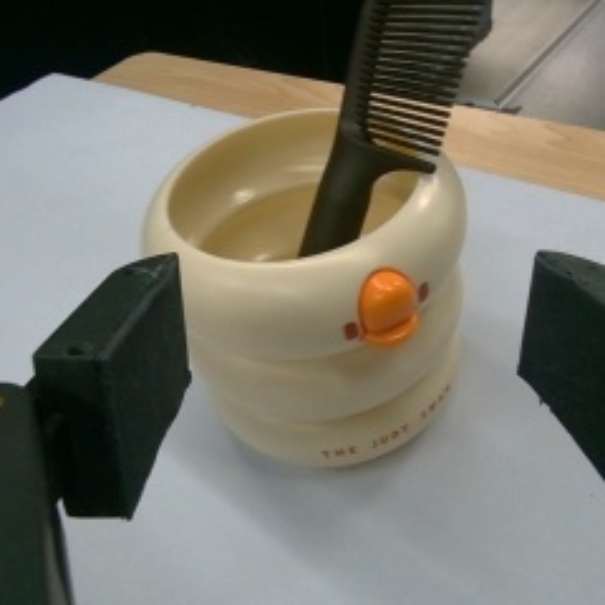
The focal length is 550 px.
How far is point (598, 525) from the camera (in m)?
0.18
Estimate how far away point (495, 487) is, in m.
0.19
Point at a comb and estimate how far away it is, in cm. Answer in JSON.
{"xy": [417, 36], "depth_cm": 15.5}
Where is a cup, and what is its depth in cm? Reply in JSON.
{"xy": [323, 331], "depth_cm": 14.6}
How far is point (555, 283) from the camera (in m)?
0.10
